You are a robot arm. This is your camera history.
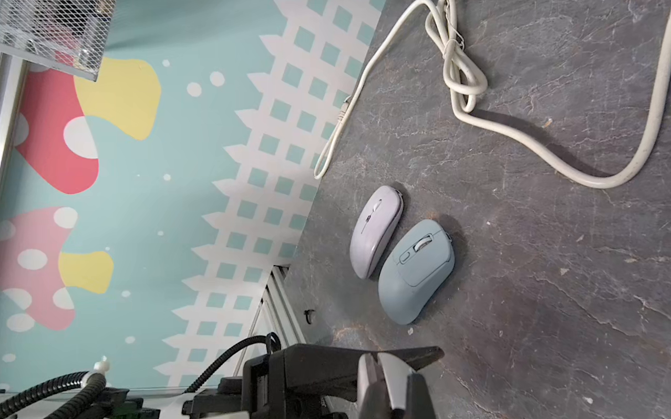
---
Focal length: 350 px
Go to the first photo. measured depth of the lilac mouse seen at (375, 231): 410 millimetres.
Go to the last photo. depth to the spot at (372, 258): 413 millimetres.
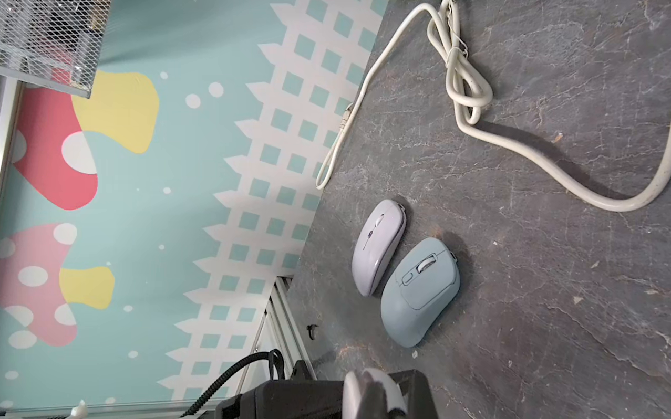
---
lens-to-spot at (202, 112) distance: 594 millimetres.
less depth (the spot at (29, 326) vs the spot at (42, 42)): The spot at (42, 42).
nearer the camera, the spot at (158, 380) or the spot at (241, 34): The spot at (241, 34).
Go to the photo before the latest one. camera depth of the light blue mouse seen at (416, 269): 322 millimetres.
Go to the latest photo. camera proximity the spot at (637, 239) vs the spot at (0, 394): The spot at (637, 239).
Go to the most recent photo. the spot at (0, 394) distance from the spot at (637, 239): 862 millimetres.
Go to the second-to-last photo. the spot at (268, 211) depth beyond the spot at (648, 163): 506 millimetres.
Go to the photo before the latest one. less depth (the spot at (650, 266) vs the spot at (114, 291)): The spot at (650, 266).
